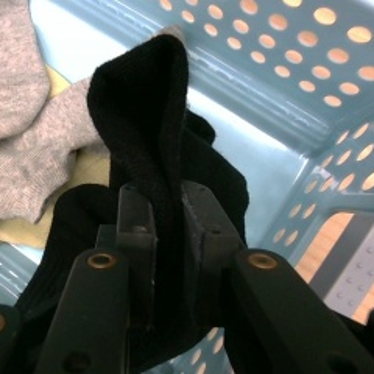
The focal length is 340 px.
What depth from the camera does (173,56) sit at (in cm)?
9.0

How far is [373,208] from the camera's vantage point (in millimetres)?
128

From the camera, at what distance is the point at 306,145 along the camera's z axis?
0.208 metres

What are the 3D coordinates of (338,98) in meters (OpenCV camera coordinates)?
(0.075, -0.044, 0.185)

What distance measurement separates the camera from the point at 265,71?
19.5 cm

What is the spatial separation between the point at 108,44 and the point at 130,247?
0.562 feet

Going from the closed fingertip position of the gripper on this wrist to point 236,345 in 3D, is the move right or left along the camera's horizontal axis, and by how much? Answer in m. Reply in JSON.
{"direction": "right", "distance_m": 0.020}

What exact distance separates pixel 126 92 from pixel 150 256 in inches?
1.95

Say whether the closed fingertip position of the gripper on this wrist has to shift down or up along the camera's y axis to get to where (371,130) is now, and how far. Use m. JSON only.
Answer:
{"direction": "up", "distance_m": 0.032}

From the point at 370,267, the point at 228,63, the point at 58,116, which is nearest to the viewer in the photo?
the point at 370,267

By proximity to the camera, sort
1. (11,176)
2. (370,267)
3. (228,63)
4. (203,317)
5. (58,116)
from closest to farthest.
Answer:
(203,317)
(370,267)
(11,176)
(58,116)
(228,63)

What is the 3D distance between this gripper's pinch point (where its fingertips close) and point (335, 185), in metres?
0.091

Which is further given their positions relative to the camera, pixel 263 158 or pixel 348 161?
pixel 263 158

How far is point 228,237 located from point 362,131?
12.4 cm

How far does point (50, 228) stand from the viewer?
0.566ft

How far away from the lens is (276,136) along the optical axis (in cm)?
20.8

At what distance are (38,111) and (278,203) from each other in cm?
14.8

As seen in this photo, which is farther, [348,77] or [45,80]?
[45,80]

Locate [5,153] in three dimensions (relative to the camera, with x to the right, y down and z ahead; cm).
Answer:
(-9.4, -1.7, 16.3)

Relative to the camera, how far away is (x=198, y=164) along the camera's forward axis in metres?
0.144

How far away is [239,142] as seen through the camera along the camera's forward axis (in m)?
0.207

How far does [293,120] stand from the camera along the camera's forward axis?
20.8 centimetres

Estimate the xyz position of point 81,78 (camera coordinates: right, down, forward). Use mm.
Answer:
(-66, -68, 204)

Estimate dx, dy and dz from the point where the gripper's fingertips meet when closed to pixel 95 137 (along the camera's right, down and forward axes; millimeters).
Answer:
(-39, -33, 65)

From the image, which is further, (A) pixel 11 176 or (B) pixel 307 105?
(B) pixel 307 105

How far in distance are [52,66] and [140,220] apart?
0.166 meters

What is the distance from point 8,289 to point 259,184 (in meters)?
0.161
